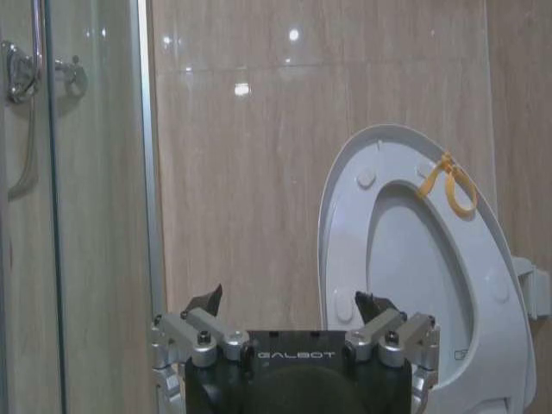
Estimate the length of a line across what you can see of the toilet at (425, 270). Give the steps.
Physical size ≈ 37.2 cm
Opposite edges: (319, 278), (512, 264)
Size in the image = √((512 − 319)² + (278 − 264)²) = 194 px
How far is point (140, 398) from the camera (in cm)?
67.4
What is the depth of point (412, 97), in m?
0.885
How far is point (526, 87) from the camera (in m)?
0.785
